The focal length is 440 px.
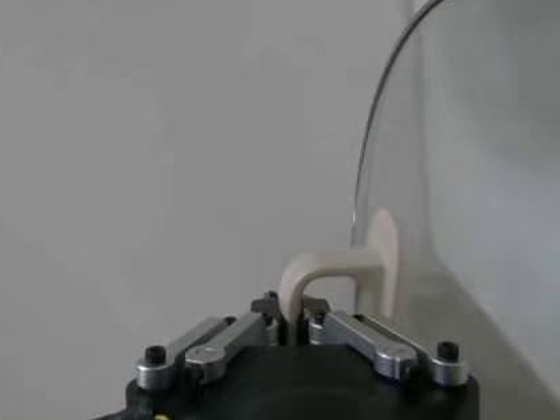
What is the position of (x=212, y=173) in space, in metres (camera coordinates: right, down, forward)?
(-0.090, -0.048, 0.586)

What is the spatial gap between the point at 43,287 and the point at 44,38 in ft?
1.138

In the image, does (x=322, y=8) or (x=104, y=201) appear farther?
(x=104, y=201)

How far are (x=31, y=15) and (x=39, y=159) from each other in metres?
0.177

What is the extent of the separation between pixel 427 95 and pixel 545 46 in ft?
0.788

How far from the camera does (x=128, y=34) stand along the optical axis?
52.0 cm

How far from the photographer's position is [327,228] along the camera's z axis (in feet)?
2.035

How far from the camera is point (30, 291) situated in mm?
633

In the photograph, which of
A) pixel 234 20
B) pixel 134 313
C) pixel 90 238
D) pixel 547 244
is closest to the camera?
pixel 547 244

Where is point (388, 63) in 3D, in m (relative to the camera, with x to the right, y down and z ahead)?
(0.135, -0.182, 0.548)

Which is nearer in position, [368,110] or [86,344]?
[368,110]

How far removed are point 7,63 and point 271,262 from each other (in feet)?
1.398

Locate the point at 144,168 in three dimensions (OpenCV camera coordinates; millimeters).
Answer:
(-180, -55, 578)

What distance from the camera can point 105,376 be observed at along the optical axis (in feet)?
2.265

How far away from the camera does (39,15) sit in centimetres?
50.6

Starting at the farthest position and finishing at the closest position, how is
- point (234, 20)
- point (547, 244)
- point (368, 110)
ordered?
point (368, 110)
point (234, 20)
point (547, 244)

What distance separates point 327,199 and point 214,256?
179 mm

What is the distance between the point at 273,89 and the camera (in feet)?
1.811

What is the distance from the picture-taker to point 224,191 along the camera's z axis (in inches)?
23.41

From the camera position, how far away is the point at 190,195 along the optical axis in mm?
594

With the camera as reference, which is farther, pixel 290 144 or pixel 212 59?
pixel 290 144

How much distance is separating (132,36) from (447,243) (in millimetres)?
459

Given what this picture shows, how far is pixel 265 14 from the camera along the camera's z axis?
521 millimetres
